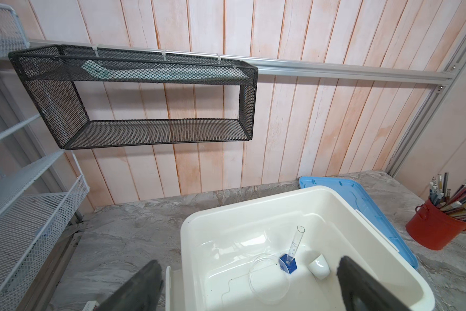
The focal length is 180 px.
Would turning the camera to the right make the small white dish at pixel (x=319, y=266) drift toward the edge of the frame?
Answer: No.
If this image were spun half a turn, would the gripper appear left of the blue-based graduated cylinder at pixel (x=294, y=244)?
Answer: No.
